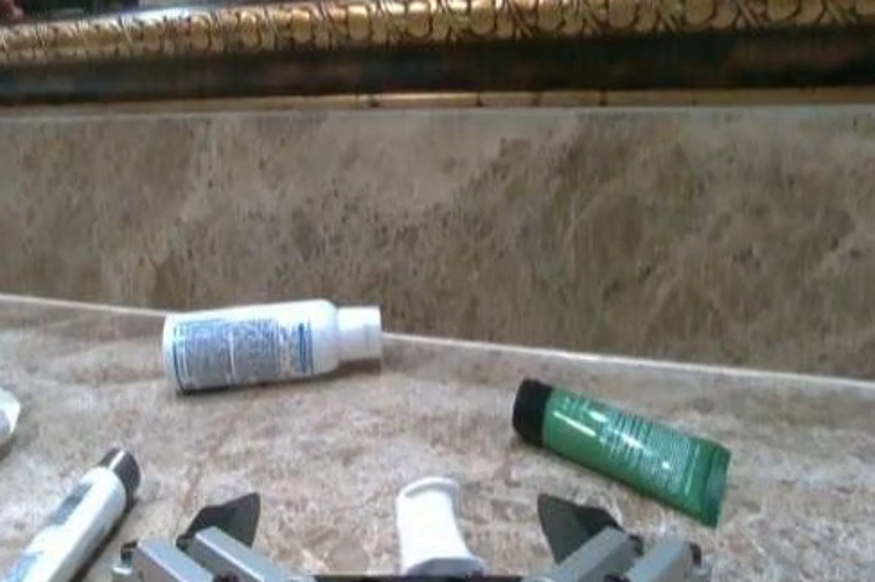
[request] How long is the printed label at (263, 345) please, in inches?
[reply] ~3.3in
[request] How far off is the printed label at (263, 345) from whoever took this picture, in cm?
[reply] ~36.8cm
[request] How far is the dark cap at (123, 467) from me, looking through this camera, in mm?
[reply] ~286mm
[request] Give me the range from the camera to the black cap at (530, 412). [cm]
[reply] ~30.9cm
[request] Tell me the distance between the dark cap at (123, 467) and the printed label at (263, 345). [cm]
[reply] ~10.7cm
